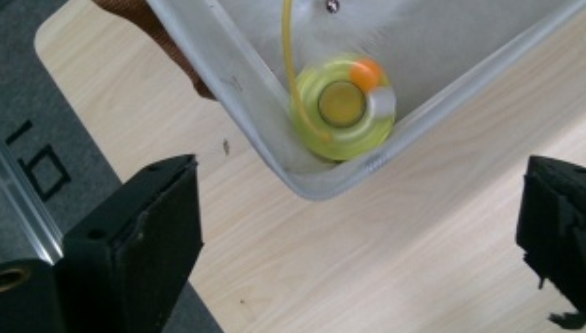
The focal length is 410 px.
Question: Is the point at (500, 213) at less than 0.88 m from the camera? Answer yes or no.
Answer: yes

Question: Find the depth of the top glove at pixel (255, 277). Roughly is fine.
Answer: No top glove in view, so I can't say.

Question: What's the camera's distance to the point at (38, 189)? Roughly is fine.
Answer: roughly 1.17 m

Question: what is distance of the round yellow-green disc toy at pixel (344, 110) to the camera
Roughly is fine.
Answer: roughly 0.33 m

